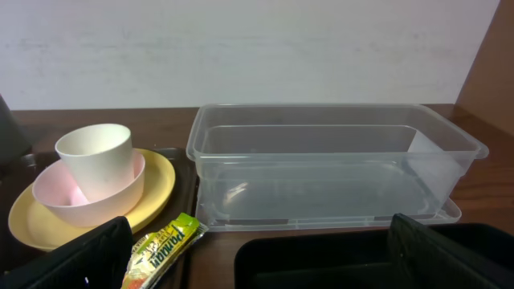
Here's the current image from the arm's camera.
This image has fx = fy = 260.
Q1. If the white cup were removed, would the number of items to the left of the gripper, from the camera's view, go down?
A1. yes

Q2. Would nudging the white cup a little to the right in the camera's view make the gap between the white cup and the gripper larger or smaller?
A2. smaller

